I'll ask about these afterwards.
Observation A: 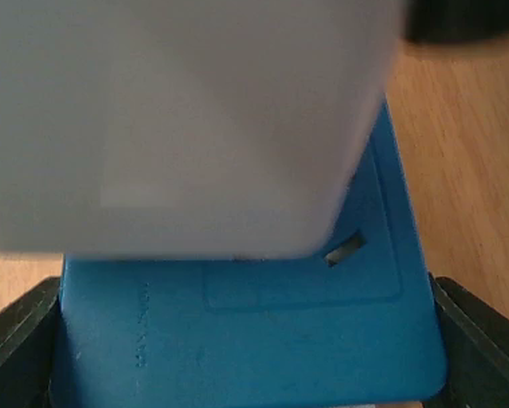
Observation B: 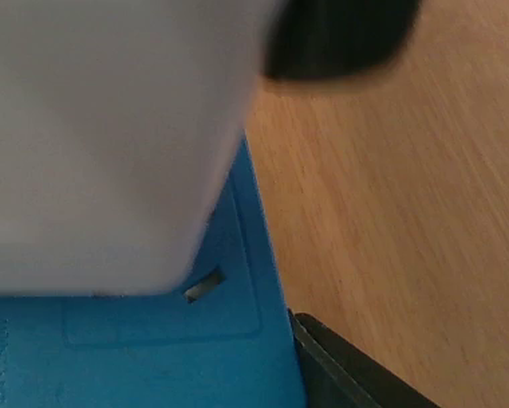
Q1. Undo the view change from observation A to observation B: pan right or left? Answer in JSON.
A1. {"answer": "left"}

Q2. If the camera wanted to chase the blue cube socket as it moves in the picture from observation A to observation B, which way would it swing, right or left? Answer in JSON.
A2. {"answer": "left"}

